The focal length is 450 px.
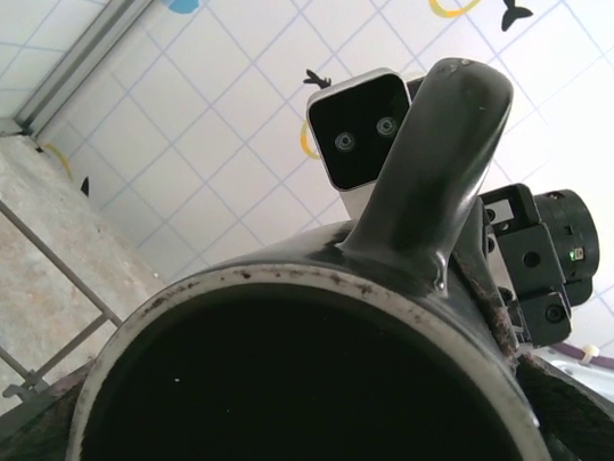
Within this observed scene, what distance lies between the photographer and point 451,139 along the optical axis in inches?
2.88

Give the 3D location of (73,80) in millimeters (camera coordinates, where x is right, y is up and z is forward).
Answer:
(-312, 200, 590)

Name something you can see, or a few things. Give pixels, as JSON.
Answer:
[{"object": "black mug", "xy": [307, 410]}]

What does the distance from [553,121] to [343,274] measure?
618mm

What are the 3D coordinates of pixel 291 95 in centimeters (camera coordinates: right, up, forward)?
(-2.1, 18.0, 59.6)

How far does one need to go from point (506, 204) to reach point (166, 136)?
532 millimetres

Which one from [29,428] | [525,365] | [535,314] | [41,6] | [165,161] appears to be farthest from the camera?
[165,161]

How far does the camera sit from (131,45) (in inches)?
23.37

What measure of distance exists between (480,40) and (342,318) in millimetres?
587

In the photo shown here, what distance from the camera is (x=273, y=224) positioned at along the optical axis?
0.651 m

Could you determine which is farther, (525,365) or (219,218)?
(219,218)

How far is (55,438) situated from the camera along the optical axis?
0.074m

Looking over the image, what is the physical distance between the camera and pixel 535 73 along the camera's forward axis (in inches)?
22.01

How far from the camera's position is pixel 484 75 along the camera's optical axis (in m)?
0.079

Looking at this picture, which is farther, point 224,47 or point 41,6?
point 224,47

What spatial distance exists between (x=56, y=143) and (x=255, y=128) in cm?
29.8

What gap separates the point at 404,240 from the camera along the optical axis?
0.239ft

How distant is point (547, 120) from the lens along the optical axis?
575 millimetres
